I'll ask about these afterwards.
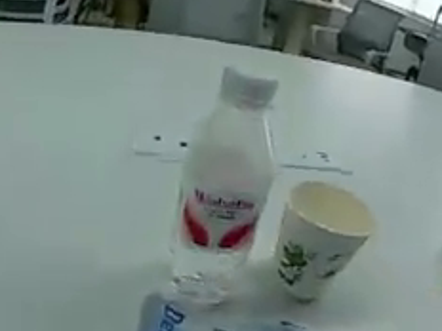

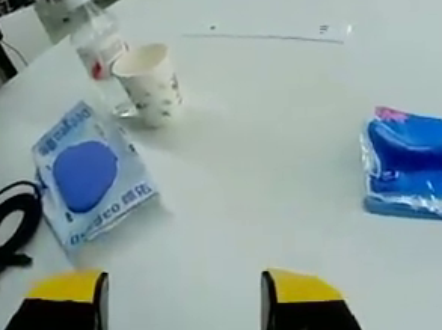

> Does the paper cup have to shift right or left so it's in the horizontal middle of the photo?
right
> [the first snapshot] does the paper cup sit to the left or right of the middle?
right
